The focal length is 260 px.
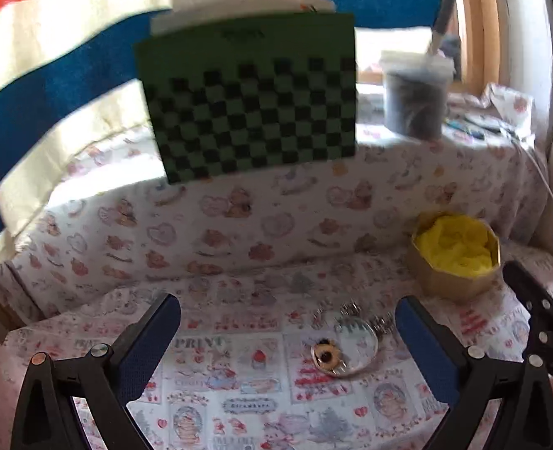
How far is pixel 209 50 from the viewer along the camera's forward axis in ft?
0.482

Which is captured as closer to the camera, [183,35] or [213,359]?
[183,35]

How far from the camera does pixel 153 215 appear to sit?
0.827 ft

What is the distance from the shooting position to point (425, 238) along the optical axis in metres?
0.280

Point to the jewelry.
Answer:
[345, 346]

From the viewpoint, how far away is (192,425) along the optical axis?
0.159 meters

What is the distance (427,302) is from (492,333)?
8.8cm

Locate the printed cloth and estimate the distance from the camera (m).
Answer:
[254,402], 0.177 m

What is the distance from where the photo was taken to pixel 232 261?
0.302 m

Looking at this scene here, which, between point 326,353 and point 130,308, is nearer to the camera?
point 326,353

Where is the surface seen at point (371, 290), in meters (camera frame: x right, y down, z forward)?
(0.106, 0.073, 0.265)

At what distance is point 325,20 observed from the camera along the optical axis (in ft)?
0.460

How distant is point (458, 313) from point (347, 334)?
0.424 feet

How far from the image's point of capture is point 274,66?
6.34 inches

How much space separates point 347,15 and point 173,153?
177 millimetres

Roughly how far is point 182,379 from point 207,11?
31.4 cm

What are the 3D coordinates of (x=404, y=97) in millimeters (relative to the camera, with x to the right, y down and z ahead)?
(141, -142, 231)

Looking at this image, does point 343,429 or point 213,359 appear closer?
point 343,429

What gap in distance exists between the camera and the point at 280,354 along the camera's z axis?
0.215 m
